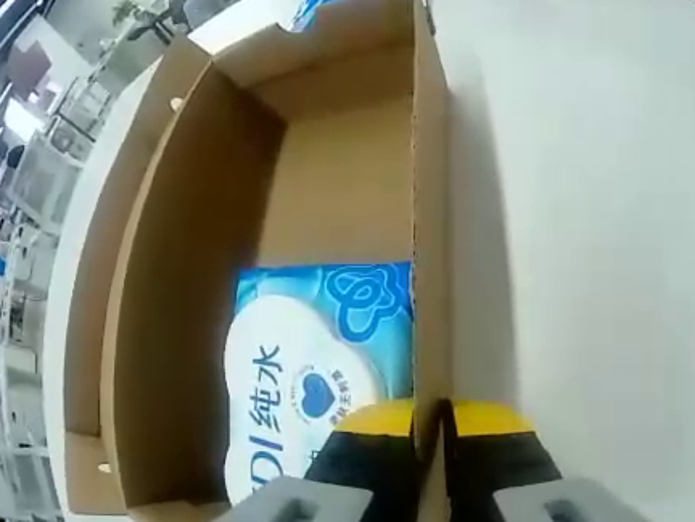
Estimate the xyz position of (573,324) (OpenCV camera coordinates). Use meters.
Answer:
(0.106, 0.032, 0.134)

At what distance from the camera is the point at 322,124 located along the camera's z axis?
25.0 cm

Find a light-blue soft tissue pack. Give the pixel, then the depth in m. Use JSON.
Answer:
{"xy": [314, 358], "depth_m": 0.123}

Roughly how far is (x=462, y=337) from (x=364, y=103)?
7.00 inches

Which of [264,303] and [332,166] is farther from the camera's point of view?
[332,166]

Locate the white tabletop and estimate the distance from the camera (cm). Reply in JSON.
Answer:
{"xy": [633, 229], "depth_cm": 13.0}

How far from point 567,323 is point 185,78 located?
12.27 inches

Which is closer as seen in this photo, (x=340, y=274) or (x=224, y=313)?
(x=340, y=274)

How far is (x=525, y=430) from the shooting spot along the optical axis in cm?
7.2

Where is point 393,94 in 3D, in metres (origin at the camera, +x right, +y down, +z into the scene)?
(0.028, -0.118, 0.220)

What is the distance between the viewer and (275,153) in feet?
0.85

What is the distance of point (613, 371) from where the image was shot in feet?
0.38

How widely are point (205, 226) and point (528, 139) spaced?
20.8 centimetres

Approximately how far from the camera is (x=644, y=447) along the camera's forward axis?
9.7 centimetres

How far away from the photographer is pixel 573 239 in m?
0.14

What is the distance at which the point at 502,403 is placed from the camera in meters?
0.14

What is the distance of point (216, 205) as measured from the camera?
21.5cm

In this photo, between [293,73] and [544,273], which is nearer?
[544,273]

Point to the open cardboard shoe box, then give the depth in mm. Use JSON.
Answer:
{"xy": [295, 165], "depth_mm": 248}

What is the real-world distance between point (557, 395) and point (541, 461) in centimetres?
8.7
